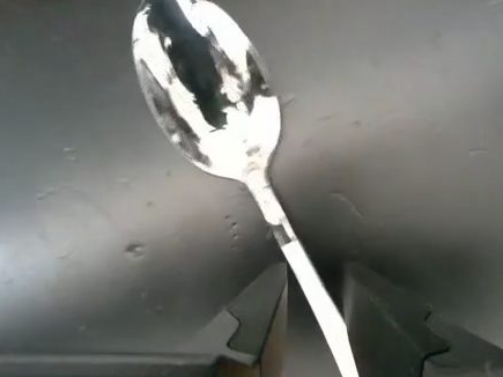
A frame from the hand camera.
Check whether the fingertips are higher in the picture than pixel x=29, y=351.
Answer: yes
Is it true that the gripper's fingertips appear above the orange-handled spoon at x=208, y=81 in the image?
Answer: no
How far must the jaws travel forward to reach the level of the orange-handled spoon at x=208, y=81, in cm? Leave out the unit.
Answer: 1.1
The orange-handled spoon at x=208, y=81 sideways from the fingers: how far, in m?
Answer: left by 0.029
